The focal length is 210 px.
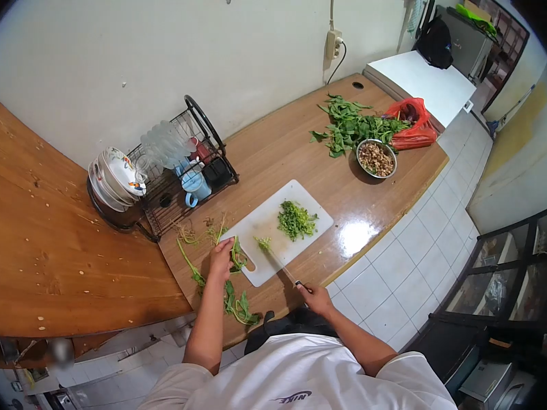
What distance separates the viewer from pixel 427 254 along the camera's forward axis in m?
1.310

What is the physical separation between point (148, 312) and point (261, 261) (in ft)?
1.358

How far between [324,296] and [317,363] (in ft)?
0.851

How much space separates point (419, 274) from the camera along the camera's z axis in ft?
4.211

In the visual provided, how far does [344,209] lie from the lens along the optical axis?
75.8cm

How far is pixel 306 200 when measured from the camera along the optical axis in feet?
2.548

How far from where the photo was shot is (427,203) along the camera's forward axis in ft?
4.737

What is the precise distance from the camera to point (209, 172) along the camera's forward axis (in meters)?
0.706

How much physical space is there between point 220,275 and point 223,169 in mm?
368

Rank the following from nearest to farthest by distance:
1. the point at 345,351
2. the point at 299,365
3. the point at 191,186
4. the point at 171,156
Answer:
the point at 299,365 → the point at 345,351 → the point at 171,156 → the point at 191,186

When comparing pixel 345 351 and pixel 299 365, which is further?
pixel 345 351

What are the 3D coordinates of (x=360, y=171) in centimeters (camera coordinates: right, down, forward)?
(35.4, -13.6, 79.6)

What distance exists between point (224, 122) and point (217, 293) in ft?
2.202

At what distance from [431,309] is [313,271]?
4.443 feet

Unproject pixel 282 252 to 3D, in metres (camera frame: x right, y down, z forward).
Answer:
(0.032, 0.166, 0.721)

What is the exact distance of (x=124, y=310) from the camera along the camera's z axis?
0.351 metres

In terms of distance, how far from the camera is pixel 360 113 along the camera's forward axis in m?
0.889

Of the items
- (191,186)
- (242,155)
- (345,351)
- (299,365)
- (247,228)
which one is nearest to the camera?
(299,365)

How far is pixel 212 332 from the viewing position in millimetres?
424

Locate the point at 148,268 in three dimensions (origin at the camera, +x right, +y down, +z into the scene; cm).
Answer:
(-41.3, 20.9, 58.3)

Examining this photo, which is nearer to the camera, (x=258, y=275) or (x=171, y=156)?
(x=171, y=156)

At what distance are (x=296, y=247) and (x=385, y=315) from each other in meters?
1.087
